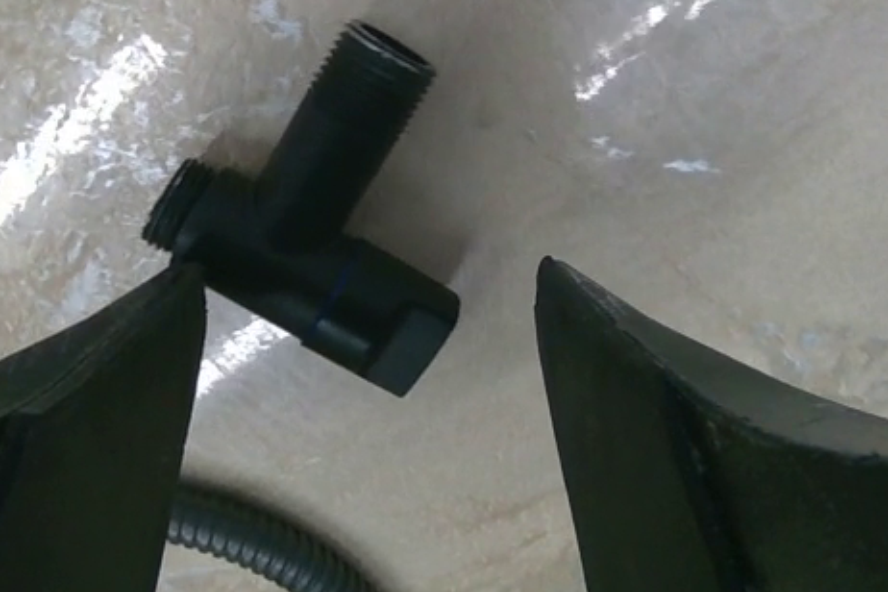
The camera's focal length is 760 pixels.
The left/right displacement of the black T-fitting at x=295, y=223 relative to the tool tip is 15 millimeters to the left.
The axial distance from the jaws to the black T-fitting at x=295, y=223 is 8 millimeters.
